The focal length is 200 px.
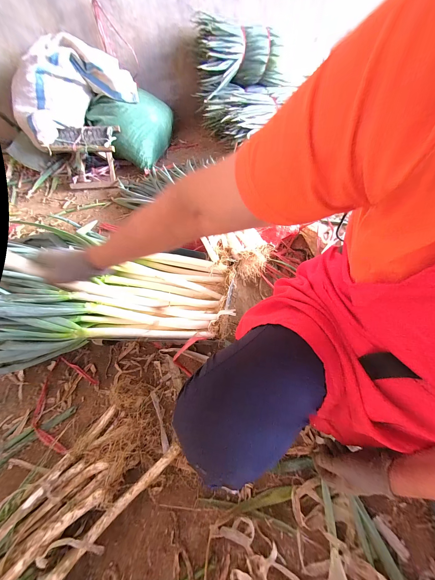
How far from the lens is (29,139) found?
1.168 m

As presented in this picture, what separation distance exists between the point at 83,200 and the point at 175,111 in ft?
3.142

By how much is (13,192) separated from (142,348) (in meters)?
1.313

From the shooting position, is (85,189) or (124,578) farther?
(85,189)

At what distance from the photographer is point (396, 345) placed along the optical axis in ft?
0.714

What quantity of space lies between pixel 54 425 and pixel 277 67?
2019 mm

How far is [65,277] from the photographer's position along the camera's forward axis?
14.00 inches

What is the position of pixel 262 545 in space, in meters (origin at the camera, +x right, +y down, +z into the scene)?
(0.097, 0.556, 0.439)

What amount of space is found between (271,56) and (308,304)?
161.6cm

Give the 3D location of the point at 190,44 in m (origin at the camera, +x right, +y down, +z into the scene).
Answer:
(-0.160, -1.482, 1.227)

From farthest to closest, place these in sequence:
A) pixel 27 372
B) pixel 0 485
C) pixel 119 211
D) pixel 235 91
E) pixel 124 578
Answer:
pixel 235 91 → pixel 119 211 → pixel 27 372 → pixel 0 485 → pixel 124 578

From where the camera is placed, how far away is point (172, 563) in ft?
1.429

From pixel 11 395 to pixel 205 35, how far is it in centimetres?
193.2

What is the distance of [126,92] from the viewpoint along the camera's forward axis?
3.857 ft

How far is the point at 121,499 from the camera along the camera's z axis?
1.456 ft

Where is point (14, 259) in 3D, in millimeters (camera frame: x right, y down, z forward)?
(-383, -56, 385)

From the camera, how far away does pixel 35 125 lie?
39.33 inches

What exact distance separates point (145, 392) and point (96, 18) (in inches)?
79.21

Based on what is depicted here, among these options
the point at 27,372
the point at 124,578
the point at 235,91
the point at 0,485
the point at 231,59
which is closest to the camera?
the point at 124,578

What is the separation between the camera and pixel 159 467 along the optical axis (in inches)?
18.45

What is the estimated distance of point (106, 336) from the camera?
1.777 feet

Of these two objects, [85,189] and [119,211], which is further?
[85,189]

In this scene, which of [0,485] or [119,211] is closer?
[0,485]
